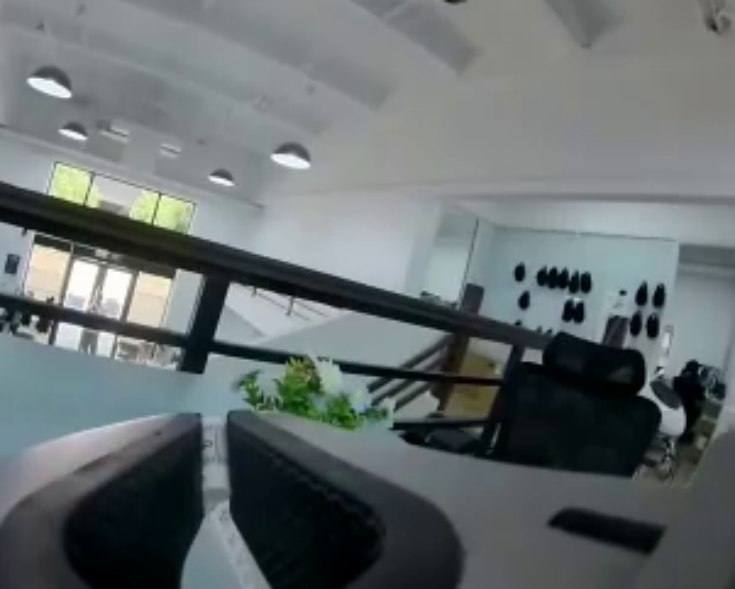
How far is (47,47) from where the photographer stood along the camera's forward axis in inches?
119.83

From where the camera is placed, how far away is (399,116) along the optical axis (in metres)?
4.815

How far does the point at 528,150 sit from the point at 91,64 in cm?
568.7

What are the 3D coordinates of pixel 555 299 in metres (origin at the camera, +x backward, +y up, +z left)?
(-5.149, -0.106, -2.499)

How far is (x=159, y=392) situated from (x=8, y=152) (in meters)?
6.543

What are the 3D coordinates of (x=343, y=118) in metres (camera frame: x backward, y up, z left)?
(-5.403, 2.676, 0.242)

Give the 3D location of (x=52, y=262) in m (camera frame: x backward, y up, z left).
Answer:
(-4.402, 0.369, 4.909)

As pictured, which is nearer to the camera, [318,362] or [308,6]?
[318,362]

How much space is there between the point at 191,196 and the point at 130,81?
7.364ft

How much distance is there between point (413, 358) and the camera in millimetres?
3574

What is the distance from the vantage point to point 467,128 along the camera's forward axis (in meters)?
4.146

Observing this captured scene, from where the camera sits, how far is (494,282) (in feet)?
18.838

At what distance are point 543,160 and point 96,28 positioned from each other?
17.779 feet

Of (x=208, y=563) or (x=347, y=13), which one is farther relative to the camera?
(x=347, y=13)

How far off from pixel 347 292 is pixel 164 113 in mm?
5623

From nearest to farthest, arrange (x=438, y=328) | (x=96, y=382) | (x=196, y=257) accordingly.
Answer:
(x=96, y=382) < (x=196, y=257) < (x=438, y=328)

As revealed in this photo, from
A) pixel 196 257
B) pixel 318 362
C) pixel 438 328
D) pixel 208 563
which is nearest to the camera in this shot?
pixel 208 563

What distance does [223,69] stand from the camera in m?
4.187

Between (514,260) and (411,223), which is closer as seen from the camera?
(411,223)

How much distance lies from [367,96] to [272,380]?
5.244 meters

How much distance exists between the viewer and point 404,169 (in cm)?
467.6

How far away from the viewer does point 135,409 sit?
1.490ft

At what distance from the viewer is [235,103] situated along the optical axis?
487.9cm
